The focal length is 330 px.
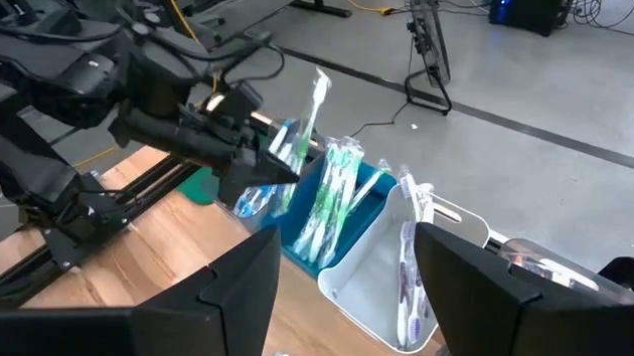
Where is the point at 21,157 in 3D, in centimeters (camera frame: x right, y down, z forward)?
(-43.2, -3.0, 48.1)

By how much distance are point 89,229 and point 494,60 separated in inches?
96.95

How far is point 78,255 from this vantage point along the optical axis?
55.6cm

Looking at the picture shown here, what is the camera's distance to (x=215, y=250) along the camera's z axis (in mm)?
538

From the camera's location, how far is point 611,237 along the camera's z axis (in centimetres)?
127.0

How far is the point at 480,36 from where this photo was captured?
2.43 meters

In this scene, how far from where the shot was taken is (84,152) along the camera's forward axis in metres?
2.36

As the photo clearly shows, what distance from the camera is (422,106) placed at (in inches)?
79.47

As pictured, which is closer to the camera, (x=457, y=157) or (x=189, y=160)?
(x=189, y=160)

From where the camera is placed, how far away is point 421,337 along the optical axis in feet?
1.20

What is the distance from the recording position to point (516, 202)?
1455 millimetres

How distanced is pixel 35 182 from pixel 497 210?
156.5cm

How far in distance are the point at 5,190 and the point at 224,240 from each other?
1.024 ft

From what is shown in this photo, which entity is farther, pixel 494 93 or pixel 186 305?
pixel 494 93

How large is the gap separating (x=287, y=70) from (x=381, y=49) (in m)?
0.76

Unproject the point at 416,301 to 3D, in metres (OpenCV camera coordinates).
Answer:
(0.123, 0.153, 0.401)

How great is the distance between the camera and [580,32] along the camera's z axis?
2.24 m

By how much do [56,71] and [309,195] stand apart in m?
0.34

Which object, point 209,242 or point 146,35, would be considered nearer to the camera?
point 146,35

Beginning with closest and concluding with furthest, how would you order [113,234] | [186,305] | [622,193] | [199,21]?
[186,305] → [113,234] → [622,193] → [199,21]

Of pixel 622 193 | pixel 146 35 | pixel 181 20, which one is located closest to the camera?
pixel 146 35

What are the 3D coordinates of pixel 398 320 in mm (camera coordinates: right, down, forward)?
(103, 181, 412)

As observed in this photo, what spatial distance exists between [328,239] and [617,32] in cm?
284.1
